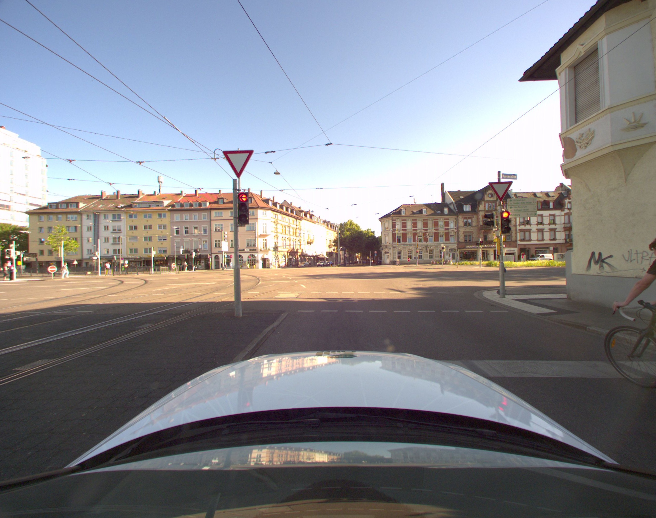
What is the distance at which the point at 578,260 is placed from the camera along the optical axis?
24.3 ft

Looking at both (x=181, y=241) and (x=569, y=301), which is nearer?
(x=569, y=301)

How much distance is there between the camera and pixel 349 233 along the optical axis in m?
68.1

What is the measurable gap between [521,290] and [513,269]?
685 inches

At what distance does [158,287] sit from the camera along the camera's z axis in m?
14.4

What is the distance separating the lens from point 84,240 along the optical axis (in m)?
58.7

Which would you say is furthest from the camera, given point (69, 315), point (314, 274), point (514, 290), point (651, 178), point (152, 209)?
point (152, 209)

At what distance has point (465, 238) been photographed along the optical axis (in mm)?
57215

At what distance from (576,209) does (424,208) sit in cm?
5313

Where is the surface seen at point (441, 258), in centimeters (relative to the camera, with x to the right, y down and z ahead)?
(2546, 22, 5761)

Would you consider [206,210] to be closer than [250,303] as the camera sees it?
No

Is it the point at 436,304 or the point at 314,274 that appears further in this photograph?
the point at 314,274

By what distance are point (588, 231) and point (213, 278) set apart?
21.6 m

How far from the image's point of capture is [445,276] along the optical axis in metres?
18.4

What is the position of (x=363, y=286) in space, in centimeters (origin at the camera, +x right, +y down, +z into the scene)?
(161, 150, 1287)

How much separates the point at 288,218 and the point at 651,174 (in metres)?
66.9

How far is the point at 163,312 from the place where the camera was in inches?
274

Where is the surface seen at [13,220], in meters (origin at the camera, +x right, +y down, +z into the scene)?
(-97.28, -11.10, 74.84)

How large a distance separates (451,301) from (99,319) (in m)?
10.3

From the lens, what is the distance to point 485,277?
664 inches

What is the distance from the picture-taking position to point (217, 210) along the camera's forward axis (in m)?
58.3

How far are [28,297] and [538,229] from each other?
77.3 m

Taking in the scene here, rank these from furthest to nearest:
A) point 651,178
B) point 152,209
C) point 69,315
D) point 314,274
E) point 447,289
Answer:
point 152,209 > point 314,274 > point 447,289 > point 69,315 > point 651,178
